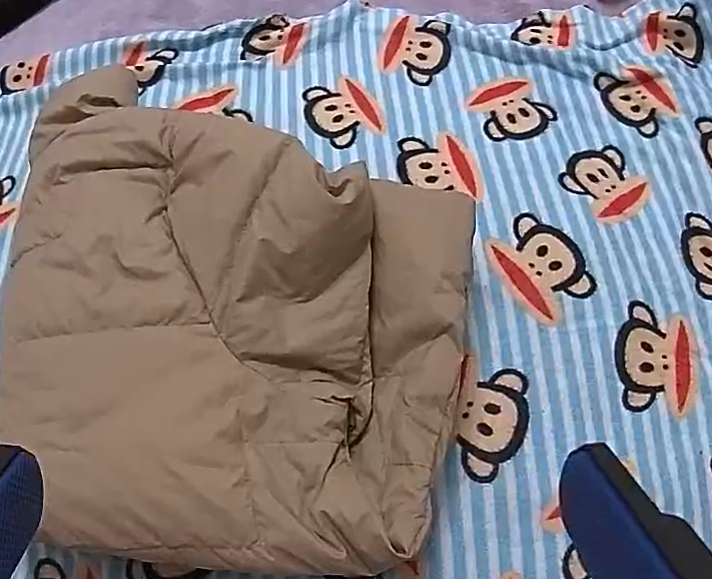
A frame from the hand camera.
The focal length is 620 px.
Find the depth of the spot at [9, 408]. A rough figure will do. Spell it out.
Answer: Thirty-two centimetres.
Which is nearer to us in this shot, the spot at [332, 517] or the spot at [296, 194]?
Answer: The spot at [332, 517].
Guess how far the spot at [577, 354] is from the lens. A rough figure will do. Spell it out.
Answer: Forty-three centimetres.
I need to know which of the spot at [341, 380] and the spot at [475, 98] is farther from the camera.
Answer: The spot at [475, 98].
